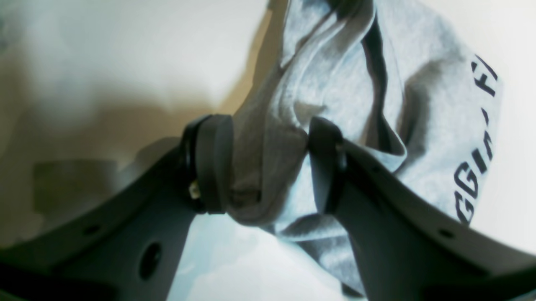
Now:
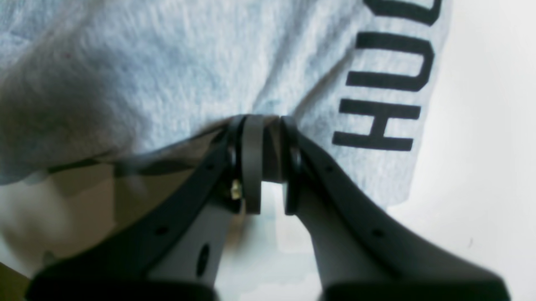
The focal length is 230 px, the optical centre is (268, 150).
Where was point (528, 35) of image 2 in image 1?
[487, 229]
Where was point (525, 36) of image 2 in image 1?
[485, 229]
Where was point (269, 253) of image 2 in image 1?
out of view
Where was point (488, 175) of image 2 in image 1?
out of view
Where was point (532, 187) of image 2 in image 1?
out of view
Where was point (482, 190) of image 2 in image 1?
out of view
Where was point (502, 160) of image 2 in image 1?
out of view
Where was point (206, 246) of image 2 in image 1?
on the gripper
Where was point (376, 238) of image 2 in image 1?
on the gripper
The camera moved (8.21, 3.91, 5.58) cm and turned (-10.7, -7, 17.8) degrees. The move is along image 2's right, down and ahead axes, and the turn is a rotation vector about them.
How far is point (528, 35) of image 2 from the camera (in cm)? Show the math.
Match in image 1: (487, 229)
Lens distortion: too large to triangulate
Depth by eye ≈ 14.4 cm
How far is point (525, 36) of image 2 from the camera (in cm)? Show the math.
Match in image 1: (485, 229)
Lens distortion: too large to triangulate
Depth by eye ≈ 14.4 cm
